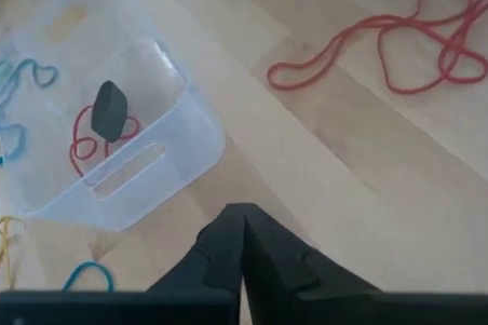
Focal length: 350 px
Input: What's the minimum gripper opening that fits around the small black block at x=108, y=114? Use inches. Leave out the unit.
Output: 1.3
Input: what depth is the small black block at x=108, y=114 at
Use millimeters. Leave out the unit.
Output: 302
